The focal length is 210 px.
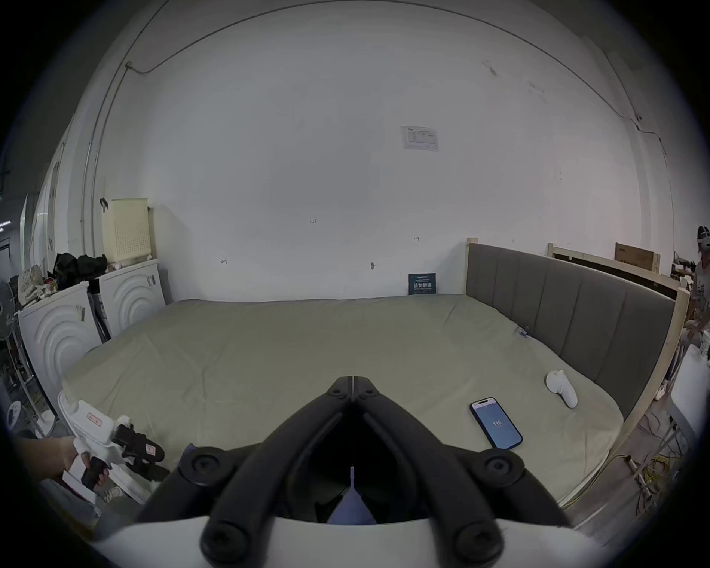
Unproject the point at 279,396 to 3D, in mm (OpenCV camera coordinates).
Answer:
(-194, 289, 475)

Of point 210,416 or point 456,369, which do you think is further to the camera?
point 456,369

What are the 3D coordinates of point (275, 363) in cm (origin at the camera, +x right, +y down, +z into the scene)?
(-25.1, 25.3, 61.6)

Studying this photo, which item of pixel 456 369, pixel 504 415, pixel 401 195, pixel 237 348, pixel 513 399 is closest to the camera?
pixel 504 415

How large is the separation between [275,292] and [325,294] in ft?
1.065

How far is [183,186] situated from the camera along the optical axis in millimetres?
1128

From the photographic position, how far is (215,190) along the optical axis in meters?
1.148

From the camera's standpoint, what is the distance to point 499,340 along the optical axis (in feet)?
1.996

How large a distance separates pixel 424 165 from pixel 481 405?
125.1 cm

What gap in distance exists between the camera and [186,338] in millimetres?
725

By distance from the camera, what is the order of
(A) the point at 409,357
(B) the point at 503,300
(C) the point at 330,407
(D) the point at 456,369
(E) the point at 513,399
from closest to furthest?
(C) the point at 330,407
(E) the point at 513,399
(D) the point at 456,369
(A) the point at 409,357
(B) the point at 503,300

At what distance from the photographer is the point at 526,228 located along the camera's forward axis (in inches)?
46.91

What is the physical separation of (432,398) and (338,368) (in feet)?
0.936

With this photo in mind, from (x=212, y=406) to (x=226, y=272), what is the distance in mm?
1085

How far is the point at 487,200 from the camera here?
1160 millimetres

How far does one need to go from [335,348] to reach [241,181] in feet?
3.878

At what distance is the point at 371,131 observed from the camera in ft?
3.517

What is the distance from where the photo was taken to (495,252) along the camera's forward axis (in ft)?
2.878

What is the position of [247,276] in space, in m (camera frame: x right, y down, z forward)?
(-0.711, -0.051, 1.287)

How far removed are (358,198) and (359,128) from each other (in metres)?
0.458

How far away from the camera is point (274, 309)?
111.4 centimetres

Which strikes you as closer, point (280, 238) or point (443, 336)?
point (443, 336)

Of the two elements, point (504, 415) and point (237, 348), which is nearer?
point (504, 415)
